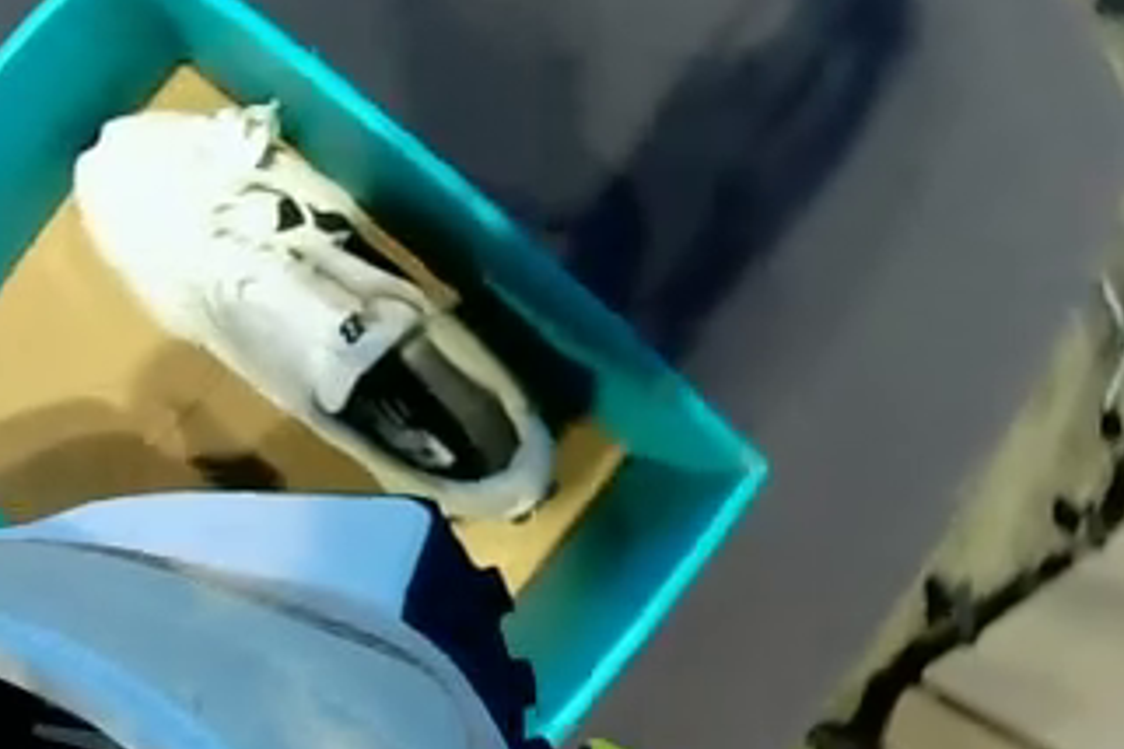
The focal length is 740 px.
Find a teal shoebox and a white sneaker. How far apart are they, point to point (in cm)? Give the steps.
Teal shoebox: at (134, 22), depth ≈ 28.2 cm
White sneaker: at (236, 243), depth ≈ 29.5 cm
Offset in the image plane ≈ 14.1 cm
Depth offset = 29.5 - 28.2 = 1.3 cm
Total distance = √(offset in the image plane² + depth offset²) = √(14.1² + 1.3²) = 14.2 cm
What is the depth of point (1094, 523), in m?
1.401
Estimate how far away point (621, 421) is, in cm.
38.5
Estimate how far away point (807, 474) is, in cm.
46.1
